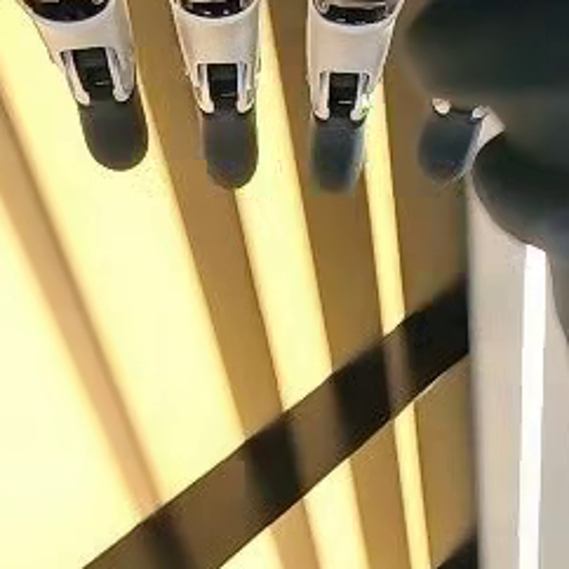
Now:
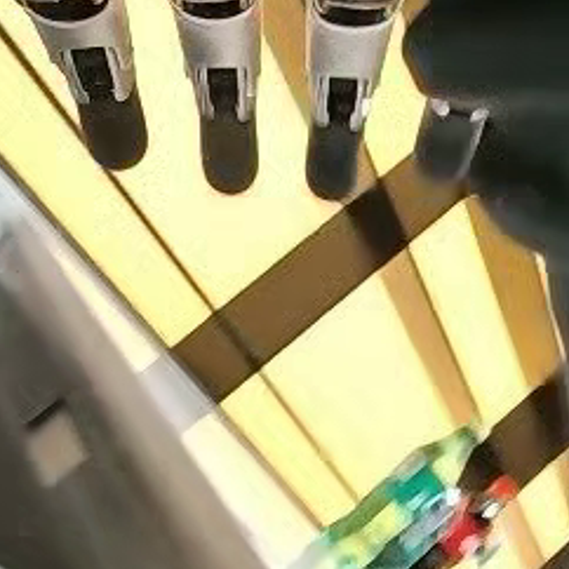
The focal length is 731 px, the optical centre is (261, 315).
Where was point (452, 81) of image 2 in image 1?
on the gripper
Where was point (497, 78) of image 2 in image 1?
on the gripper
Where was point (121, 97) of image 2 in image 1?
on the gripper
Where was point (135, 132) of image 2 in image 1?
on the gripper
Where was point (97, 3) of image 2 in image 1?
on the gripper
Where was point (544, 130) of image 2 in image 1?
on the gripper
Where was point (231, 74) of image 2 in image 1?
on the gripper
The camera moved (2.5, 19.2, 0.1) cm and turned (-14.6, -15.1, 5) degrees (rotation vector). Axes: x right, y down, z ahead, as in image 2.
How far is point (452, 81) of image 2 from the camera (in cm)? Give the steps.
Same point in image 1: it moves with the camera, so can't triangulate
Estimated depth ~ 6.8 cm
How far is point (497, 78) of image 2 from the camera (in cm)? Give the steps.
Same point in image 1: it moves with the camera, so can't triangulate
Estimated depth ~ 6.5 cm
